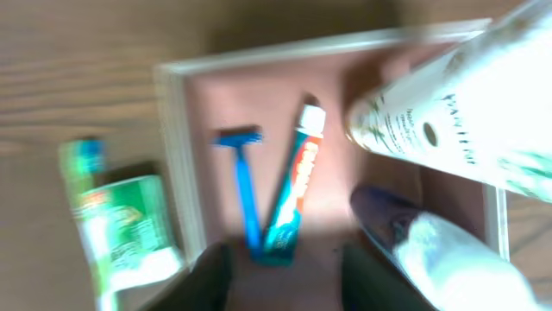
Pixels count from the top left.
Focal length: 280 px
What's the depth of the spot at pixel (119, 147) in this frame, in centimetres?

25.0

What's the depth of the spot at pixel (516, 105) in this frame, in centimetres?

9.3

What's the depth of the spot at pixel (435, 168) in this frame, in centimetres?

14.6

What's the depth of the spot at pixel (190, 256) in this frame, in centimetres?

26.1

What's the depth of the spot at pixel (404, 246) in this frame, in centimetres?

17.3

